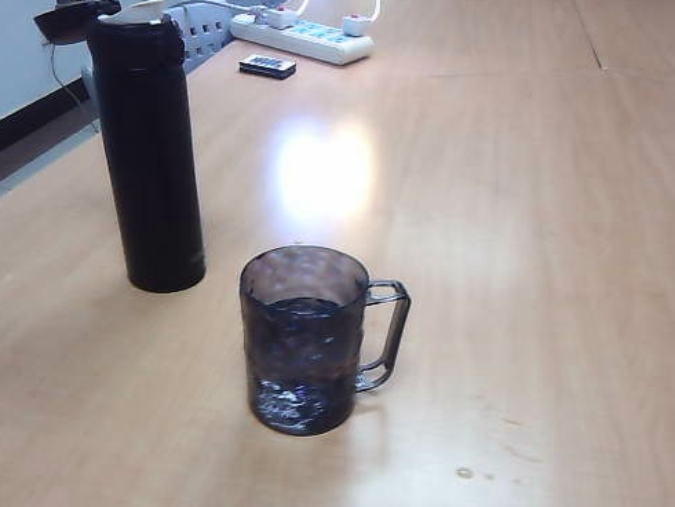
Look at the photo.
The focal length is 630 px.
Which side of the black thermos cup located at (135,55) do I nudge, left or right, so it ends up farther from the middle of the image?
right

To wedge a folded napkin into the gap between the black thermos cup located at (135,55) and the power strip located at (310,39), which side of the black thermos cup located at (135,55) should it go against, from the camera's view: right or left?
right

